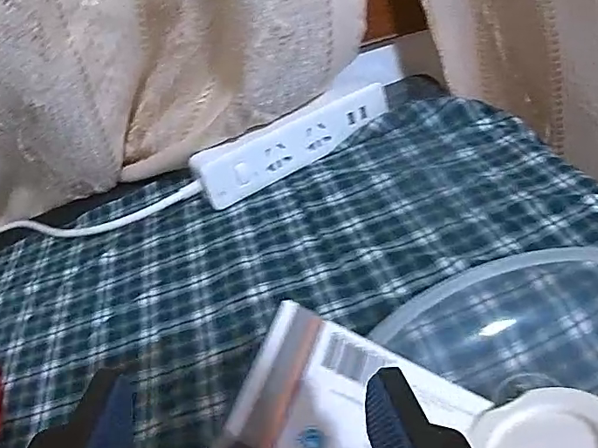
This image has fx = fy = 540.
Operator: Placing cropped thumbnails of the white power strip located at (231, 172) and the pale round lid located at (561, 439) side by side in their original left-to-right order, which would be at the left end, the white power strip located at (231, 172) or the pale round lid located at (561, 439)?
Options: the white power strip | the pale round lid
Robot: the white power strip
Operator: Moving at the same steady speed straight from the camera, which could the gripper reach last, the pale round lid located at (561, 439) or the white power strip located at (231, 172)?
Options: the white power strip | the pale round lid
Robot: the white power strip
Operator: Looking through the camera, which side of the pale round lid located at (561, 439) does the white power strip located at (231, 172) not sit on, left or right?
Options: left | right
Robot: right
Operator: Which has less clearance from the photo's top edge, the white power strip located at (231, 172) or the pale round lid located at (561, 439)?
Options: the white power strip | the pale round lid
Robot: the white power strip
